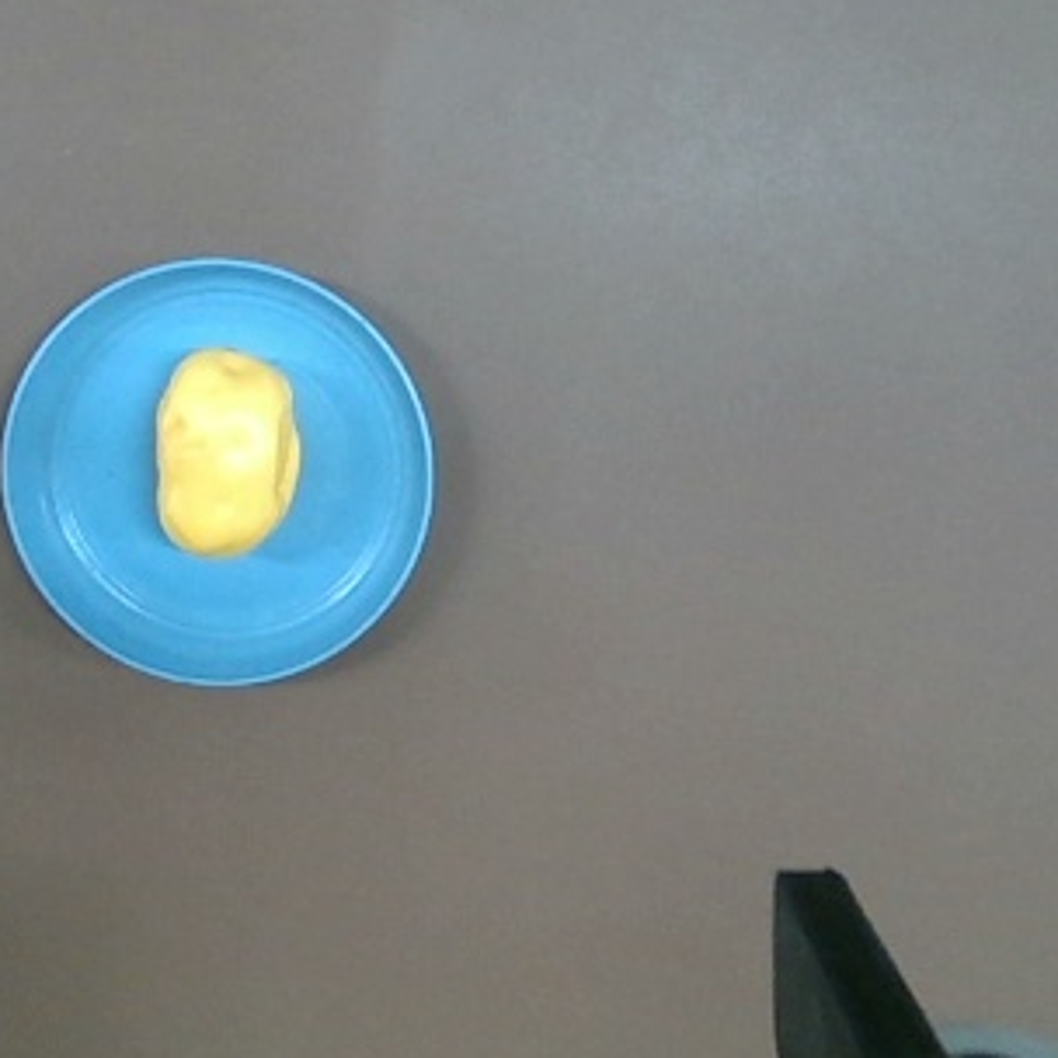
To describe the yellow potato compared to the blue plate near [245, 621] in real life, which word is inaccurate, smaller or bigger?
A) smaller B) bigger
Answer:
B
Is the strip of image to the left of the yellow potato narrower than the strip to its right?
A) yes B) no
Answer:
A
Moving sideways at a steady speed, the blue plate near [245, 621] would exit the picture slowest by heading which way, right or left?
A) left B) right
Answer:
B
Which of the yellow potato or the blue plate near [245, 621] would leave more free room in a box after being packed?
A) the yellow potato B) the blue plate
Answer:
A
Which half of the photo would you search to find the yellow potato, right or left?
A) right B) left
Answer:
B
